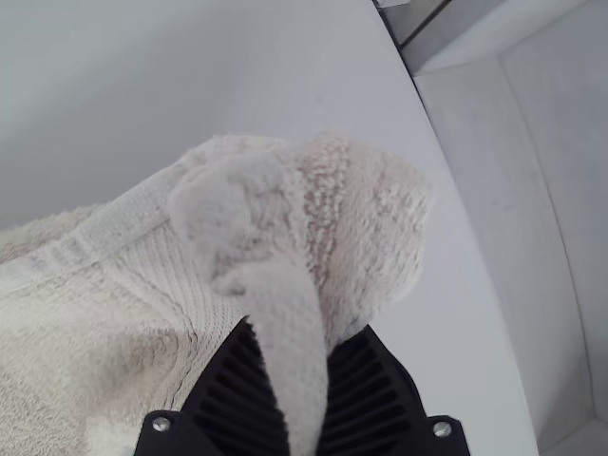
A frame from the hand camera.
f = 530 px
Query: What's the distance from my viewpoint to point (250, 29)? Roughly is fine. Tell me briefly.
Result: The camera is separated from point (250, 29) by 7 in.
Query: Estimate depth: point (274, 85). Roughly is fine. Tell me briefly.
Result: Point (274, 85) lies at roughly 7 in from the camera.
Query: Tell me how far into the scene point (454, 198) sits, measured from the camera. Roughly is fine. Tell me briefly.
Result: Point (454, 198) is at a depth of 7 in.
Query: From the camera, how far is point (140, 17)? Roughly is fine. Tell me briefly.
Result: The z-distance from the camera to point (140, 17) is 6 in.
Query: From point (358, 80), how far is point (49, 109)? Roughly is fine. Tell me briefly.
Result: In the real scene, point (358, 80) and point (49, 109) are separated by 4 in, point to point.
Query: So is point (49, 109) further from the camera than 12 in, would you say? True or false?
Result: false
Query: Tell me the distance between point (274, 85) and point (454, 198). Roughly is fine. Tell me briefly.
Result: Point (454, 198) lies at a distance from point (274, 85) of about 3 in.
